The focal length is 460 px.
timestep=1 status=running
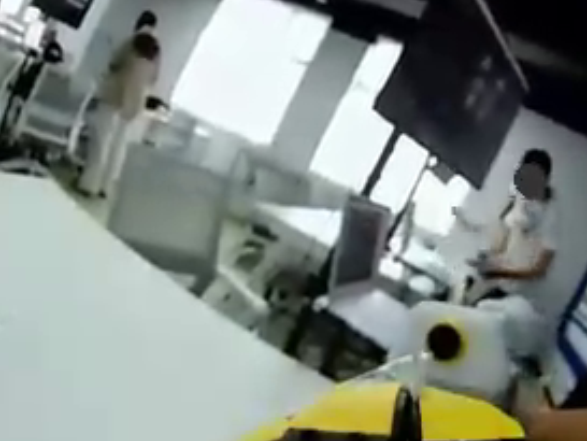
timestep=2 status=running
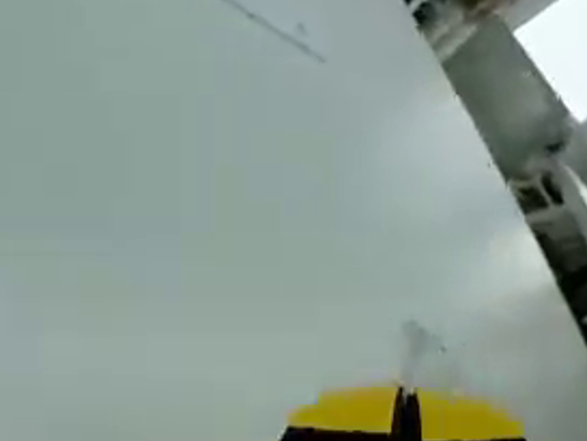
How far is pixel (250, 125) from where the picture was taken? ~31 centimetres.
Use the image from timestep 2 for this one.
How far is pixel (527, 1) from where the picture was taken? ~469 centimetres.
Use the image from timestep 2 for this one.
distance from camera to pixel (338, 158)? ~38 centimetres.
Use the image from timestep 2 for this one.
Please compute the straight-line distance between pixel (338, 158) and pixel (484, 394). ~23 centimetres.
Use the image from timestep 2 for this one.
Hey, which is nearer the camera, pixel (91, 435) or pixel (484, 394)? Pixel (91, 435).
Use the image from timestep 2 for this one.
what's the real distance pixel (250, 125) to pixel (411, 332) ~18 centimetres.
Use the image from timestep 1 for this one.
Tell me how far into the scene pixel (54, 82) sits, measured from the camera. ~272 centimetres.
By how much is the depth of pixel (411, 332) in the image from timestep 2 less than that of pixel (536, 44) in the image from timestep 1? 295 centimetres.
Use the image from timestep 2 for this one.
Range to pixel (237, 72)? ~34 centimetres.
